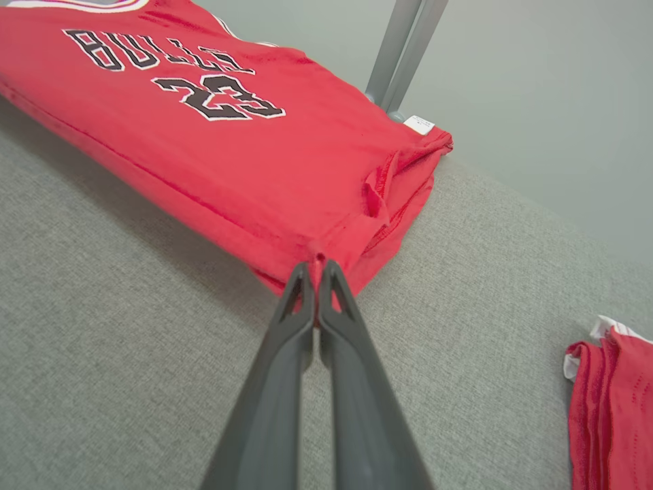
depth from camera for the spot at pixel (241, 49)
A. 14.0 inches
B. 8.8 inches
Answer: A
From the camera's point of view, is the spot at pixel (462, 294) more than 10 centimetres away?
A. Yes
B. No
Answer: A
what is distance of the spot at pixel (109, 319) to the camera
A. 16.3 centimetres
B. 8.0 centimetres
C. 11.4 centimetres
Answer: A
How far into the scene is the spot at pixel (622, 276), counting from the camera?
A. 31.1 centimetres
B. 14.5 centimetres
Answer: A
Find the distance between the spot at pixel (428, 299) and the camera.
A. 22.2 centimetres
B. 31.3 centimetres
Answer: A
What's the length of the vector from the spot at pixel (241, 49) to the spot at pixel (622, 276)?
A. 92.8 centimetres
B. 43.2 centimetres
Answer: B
